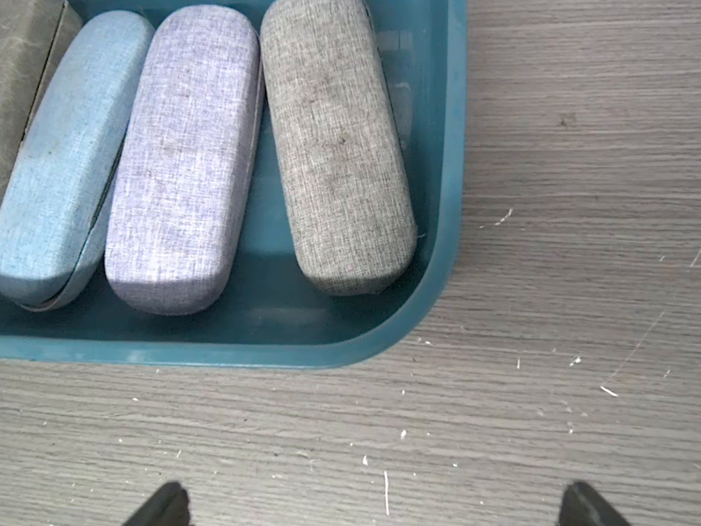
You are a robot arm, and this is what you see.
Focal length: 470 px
Need to know how long the light blue case at (51, 226) is before moving on. Round it. Spell it out.
Fifteen centimetres.
